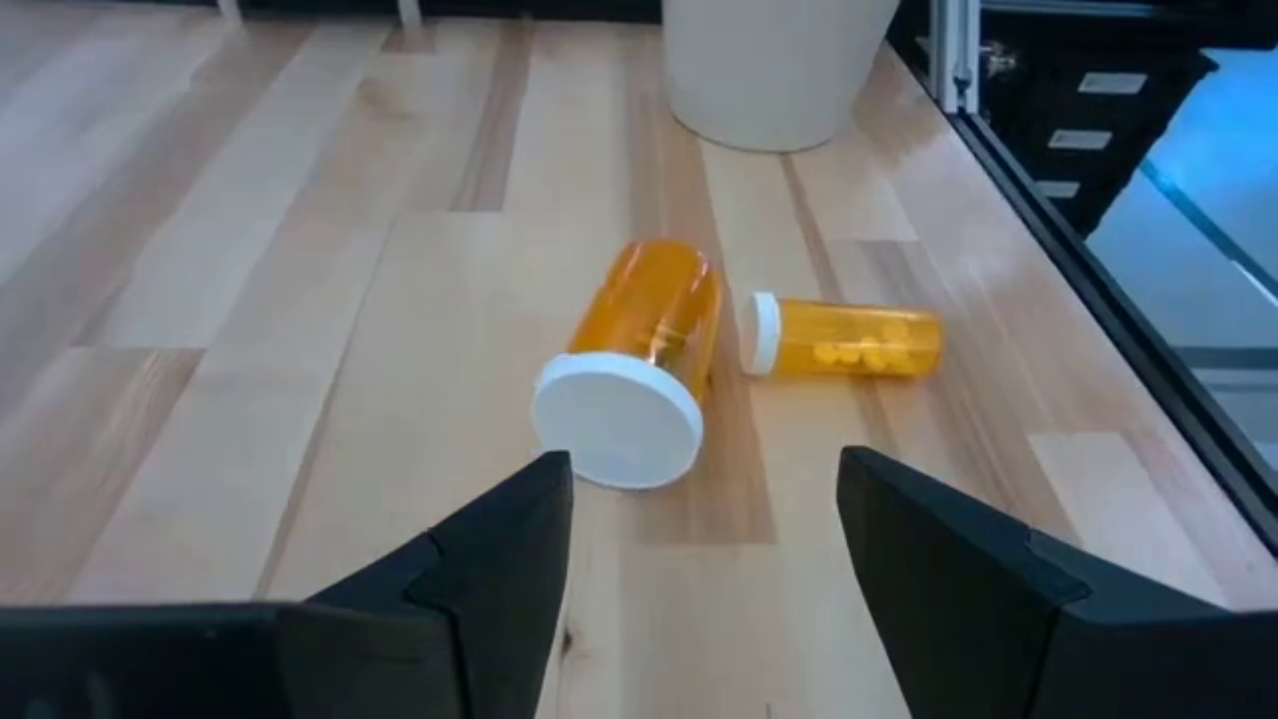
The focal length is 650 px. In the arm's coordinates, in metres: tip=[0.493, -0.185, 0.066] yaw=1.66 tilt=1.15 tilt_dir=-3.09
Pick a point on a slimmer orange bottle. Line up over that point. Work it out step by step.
Slimmer orange bottle: at (805, 338)
Where the gripper would land: (666, 641)
Error right in the image ~ 0.044 m
Error up in the image ~ 0.088 m
Image right, in the arm's axes = (cos(yaw), sin(yaw)) = (cos(1.66), sin(1.66)) = (-0.089, 0.996)
Image up, in the arm's axes = (-sin(yaw), cos(yaw)) = (-0.996, -0.089)
Move = error right * image right + error up * image up = 0.044 * (-0.089, 0.996) + 0.088 * (-0.996, -0.089) = (-0.092, 0.036) m
New position = tip + move = (0.493, -0.185) + (-0.092, 0.036) = (0.401, -0.149) m
Distance to move = sqrt((-0.092)**2 + 0.036**2) = 0.099 m
Lined up before the move (within 0.02 m)? 0.099 >= 0.02, so no
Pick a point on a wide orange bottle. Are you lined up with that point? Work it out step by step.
Wide orange bottle: at (620, 392)
Where the gripper would land: (666, 641)
Error right in the image ~ -0.015 m
Error up in the image ~ 0.046 m
Image right, in the arm's axes = (cos(yaw), sin(yaw)) = (cos(1.66), sin(1.66)) = (-0.089, 0.996)
Image up, in the arm's axes = (-sin(yaw), cos(yaw)) = (-0.996, -0.089)
Move = error right * image right + error up * image up = -0.015 * (-0.089, 0.996) + 0.046 * (-0.996, -0.089) = (-0.044, -0.019) m
New position = tip + move = (0.493, -0.185) + (-0.044, -0.019) = (0.449, -0.204) m
Distance to move = sqrt((-0.044)**2 + (-0.019)**2) = 0.048 m
Lined up (within 0.02 m)? 0.048 >= 0.02, so no
